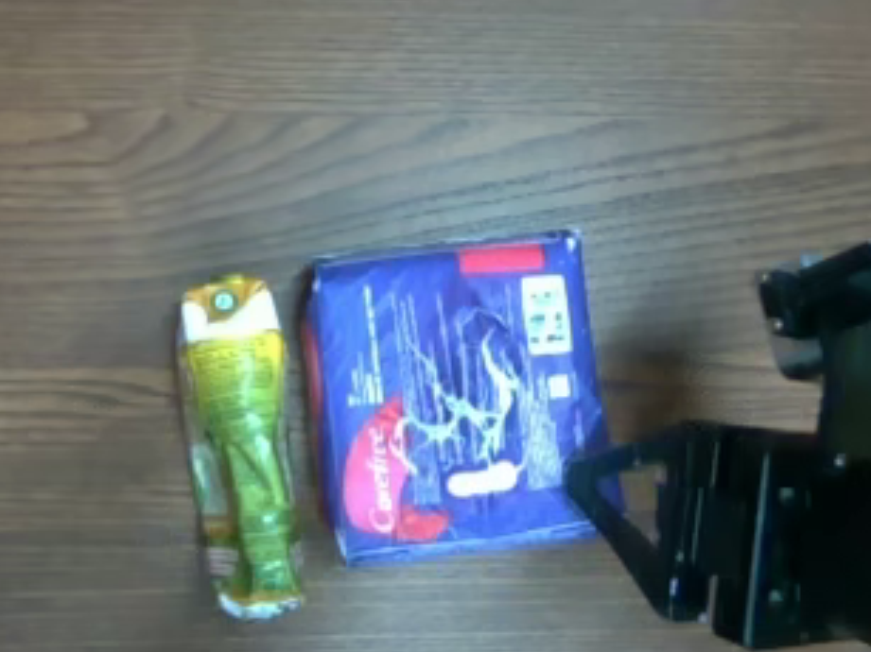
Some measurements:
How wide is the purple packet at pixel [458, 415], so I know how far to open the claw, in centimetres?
12.0 cm
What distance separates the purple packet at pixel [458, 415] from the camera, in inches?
14.9 in
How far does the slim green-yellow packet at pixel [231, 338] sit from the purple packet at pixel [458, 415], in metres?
0.098 m
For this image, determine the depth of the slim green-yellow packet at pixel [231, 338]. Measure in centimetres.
37.8 cm
